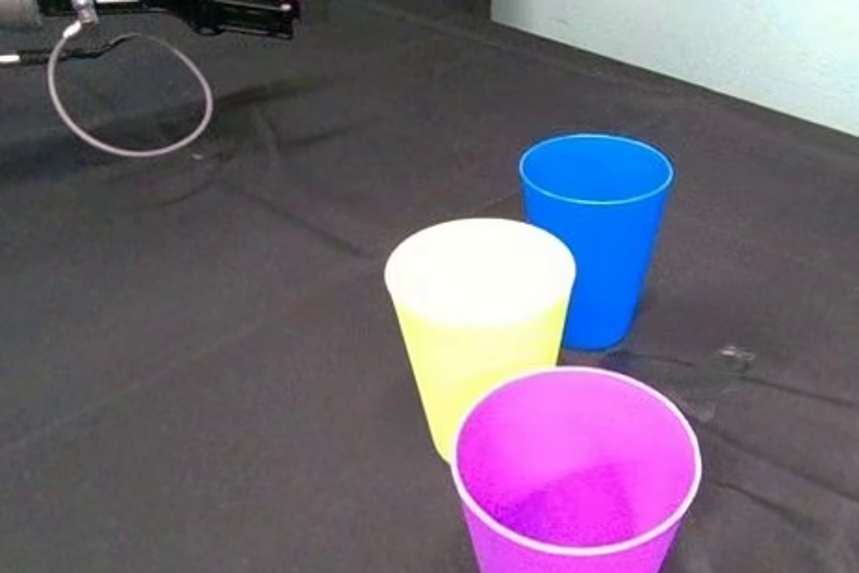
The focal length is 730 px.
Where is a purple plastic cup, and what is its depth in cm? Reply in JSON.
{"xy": [577, 468], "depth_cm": 23.3}
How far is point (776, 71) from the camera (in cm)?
81.9
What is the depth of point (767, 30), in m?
0.806
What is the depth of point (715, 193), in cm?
46.1
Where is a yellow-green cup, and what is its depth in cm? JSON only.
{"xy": [477, 286], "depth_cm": 27.4}
